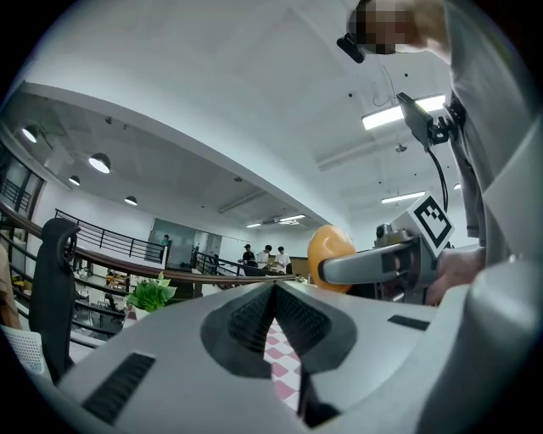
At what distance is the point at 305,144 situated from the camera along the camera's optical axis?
8.486ft

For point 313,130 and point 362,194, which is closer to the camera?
point 313,130

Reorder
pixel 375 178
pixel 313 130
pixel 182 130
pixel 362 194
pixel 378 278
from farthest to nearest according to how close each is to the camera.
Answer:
pixel 362 194 > pixel 375 178 > pixel 313 130 > pixel 182 130 > pixel 378 278

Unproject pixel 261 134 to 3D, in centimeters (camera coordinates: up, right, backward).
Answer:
(126.6, -14.4, -171.7)

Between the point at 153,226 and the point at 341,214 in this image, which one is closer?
the point at 341,214

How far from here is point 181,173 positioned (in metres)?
3.736

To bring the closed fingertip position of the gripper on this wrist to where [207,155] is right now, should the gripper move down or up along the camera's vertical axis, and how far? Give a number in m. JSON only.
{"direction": "up", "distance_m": 0.726}

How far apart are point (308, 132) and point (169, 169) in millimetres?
4399

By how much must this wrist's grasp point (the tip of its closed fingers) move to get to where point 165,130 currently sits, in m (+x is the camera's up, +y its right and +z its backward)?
(0.884, -0.998, -0.740)

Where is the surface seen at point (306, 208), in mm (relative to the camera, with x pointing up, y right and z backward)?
(169, 642, -2266)

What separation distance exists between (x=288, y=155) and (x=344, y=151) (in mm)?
1531

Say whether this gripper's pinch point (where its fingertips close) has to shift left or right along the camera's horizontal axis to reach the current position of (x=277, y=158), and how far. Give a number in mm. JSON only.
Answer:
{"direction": "right", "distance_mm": 93}

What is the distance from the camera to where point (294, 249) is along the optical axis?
550.0 centimetres

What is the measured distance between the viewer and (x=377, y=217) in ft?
12.984

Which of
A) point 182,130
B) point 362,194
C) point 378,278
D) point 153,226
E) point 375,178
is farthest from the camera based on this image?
point 153,226

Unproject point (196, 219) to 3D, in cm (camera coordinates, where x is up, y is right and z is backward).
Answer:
(-7.8, -335.9, -525.4)

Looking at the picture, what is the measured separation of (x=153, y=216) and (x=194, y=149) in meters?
5.051

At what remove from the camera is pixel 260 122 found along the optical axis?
1.727 m

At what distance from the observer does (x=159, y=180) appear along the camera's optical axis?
13.596 feet

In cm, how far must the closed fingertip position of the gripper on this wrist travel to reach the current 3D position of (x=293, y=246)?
568.7

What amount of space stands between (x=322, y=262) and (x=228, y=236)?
19.951ft

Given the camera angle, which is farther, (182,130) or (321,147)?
(321,147)

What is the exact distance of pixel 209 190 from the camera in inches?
183.78

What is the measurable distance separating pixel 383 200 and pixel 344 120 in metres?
2.331

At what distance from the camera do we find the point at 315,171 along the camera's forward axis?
2.779 m

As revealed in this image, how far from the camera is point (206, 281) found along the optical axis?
0.956m

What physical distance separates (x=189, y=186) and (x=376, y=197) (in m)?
6.844
